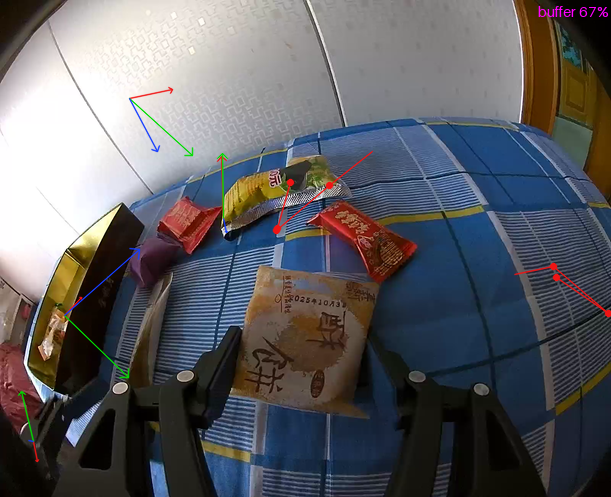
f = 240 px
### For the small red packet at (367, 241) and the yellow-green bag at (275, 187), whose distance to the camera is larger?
The yellow-green bag.

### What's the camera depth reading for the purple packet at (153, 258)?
8 inches.

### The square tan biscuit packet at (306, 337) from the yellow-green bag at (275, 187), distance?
5 inches.

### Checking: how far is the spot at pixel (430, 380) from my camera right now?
3 inches.

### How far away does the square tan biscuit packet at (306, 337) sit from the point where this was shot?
4 inches.

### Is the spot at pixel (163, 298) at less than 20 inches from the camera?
Yes.

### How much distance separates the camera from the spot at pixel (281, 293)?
5 inches.

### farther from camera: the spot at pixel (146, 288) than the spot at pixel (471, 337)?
Yes.

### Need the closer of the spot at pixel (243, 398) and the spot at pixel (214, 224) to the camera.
The spot at pixel (243, 398).

